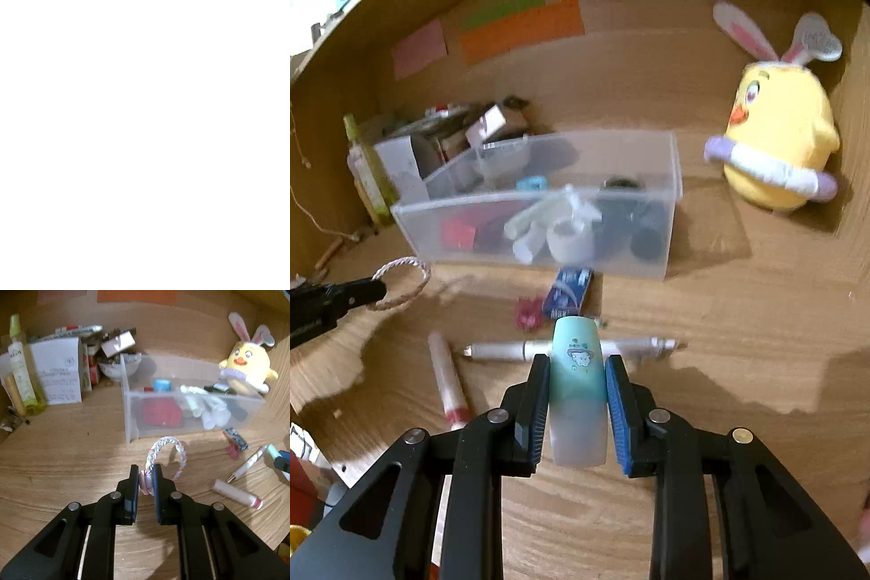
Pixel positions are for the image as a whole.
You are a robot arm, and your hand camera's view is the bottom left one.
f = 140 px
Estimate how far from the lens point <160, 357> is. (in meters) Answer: 0.249
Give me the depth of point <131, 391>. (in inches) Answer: 5.3
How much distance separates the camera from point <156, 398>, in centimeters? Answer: 14.3
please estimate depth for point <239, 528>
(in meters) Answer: 0.043
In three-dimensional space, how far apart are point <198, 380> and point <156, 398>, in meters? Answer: 0.223
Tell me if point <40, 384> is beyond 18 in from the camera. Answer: Nope.
